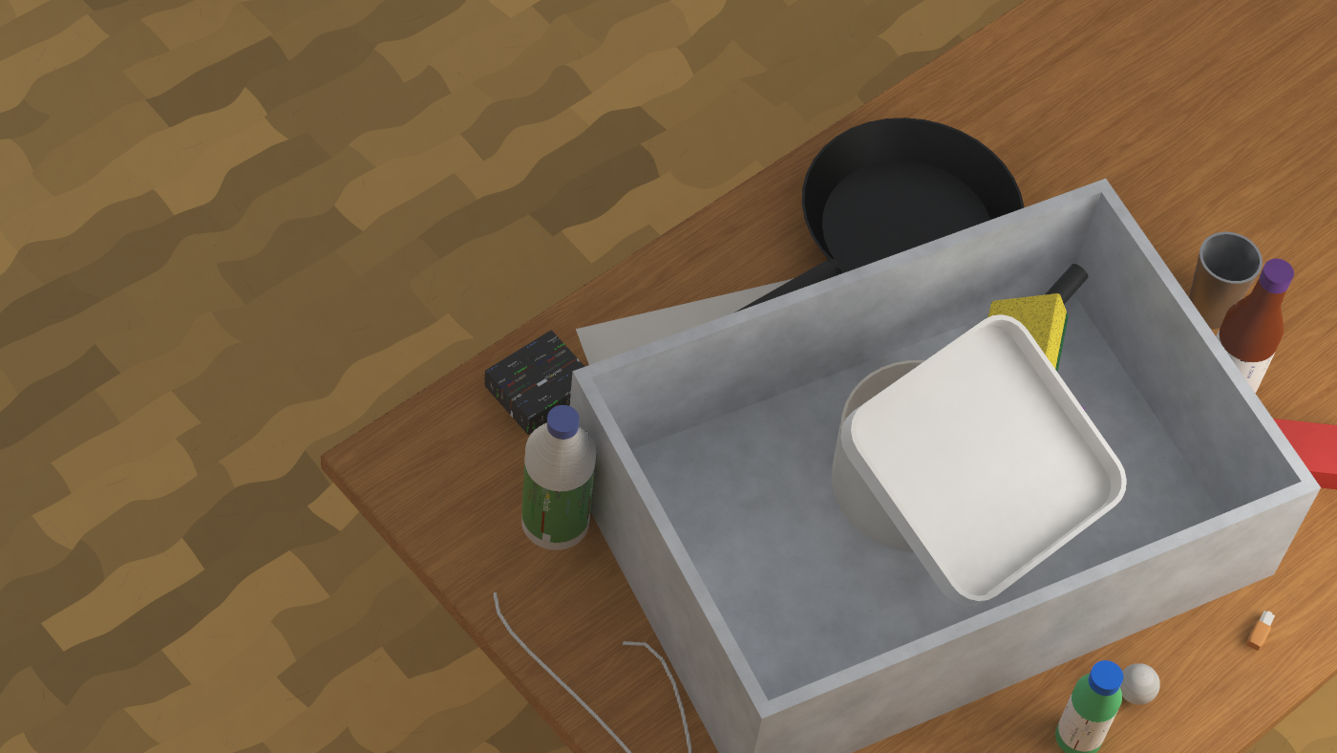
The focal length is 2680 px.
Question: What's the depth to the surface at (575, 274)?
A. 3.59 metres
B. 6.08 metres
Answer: A.

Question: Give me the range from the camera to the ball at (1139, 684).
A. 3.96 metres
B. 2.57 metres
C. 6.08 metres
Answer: B.

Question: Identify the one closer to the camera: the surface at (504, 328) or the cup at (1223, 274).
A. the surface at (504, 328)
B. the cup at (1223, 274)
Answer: B.

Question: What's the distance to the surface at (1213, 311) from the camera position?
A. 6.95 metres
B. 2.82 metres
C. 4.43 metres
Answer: B.

